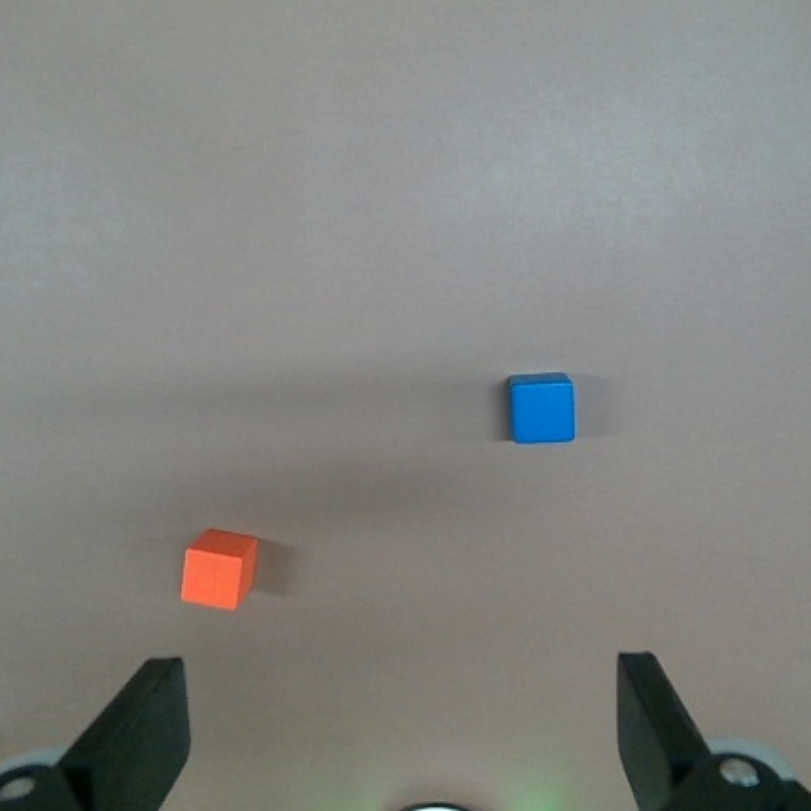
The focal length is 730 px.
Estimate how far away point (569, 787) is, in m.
0.71
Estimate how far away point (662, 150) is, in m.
0.59
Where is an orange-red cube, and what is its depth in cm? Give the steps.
Pixel: (222, 562)
Opposite edges: (212, 605), (225, 532)
Size in the image = sqrt((225 - 212)^2 + (605 - 532)^2) = 74 px
Real size ≈ 6.3 cm
Depth = focal length * real size / size in the image = 730 * 6.3 / 74 = 62.1 cm
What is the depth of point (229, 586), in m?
0.63
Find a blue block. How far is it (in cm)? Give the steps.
Pixel: (541, 397)
Opposite edges: (540, 375), (544, 443)
Size in the image = sqrt((544 - 540)^2 + (443 - 375)^2) = 68 px
Real size ≈ 5.5 cm
Depth = focal length * real size / size in the image = 730 * 5.5 / 68 = 59.0 cm
